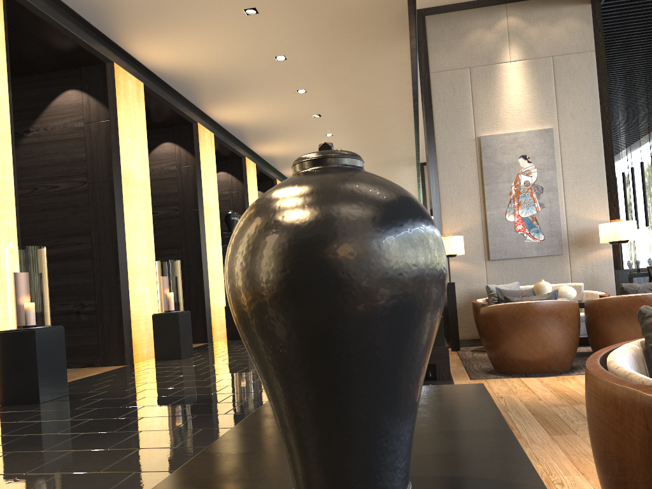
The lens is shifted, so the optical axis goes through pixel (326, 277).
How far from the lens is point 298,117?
11551 millimetres

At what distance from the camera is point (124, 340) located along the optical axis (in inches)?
300

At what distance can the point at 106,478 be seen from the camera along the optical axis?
2634 mm

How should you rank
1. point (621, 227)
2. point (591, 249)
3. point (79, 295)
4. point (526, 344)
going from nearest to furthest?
point (526, 344), point (621, 227), point (591, 249), point (79, 295)

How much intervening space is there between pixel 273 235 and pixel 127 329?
24.6ft

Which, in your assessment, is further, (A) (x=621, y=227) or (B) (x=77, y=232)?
(B) (x=77, y=232)

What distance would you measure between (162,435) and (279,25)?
6005 millimetres

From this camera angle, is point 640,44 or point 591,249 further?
point 640,44

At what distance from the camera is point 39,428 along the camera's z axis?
389cm

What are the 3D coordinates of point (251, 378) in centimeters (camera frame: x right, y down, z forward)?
(-73, 98, 550)

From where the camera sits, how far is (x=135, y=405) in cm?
447

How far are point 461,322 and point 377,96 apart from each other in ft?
18.1

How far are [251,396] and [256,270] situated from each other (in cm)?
396

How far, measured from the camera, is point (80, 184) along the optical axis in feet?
25.4

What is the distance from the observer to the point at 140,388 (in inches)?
213

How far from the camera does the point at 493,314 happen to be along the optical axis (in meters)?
4.60

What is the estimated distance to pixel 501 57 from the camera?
268 inches

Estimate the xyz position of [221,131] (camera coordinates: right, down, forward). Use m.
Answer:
(-2.23, -3.11, 11.98)

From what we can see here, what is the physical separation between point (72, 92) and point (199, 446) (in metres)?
6.47

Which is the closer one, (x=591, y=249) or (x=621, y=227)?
(x=621, y=227)

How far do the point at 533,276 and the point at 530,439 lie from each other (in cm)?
426

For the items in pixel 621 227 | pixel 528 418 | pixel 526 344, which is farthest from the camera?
pixel 621 227

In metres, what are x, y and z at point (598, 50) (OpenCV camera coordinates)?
(3.20, -2.66, 6.61)
